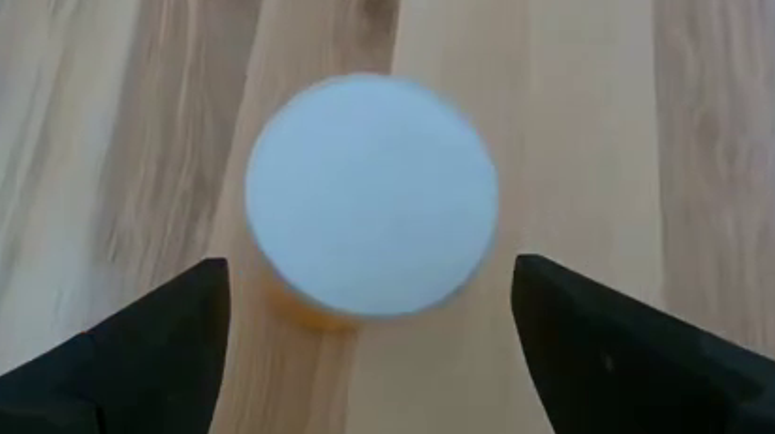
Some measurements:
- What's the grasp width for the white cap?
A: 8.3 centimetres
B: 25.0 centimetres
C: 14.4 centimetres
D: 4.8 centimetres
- D
